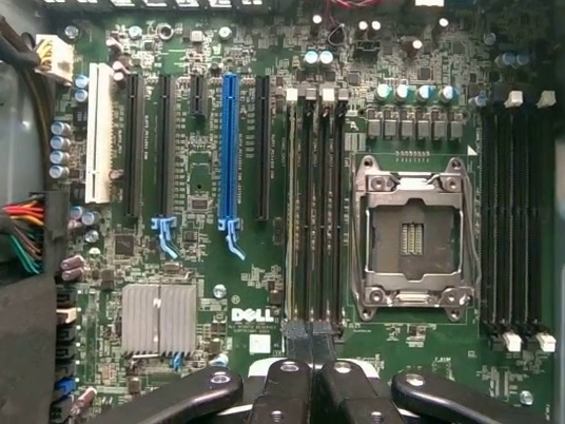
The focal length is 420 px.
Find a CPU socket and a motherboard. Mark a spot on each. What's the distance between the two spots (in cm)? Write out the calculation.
CPU socket: pixel (408, 218), depth ~ 26.1 cm
Motherboard: pixel (341, 170), depth ~ 26.4 cm
Gap across the image ~ 5.2 cm
Depth gap = 26.4 - 26.1 = 0.3 cm
Distance = sqrt(gap across the image**2 + depth gap**2) = sqrt(5.2**2 + 0.3**2) = 5.2 cm
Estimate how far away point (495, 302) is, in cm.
26.1
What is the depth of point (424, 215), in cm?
26.1
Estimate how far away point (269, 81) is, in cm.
25.9
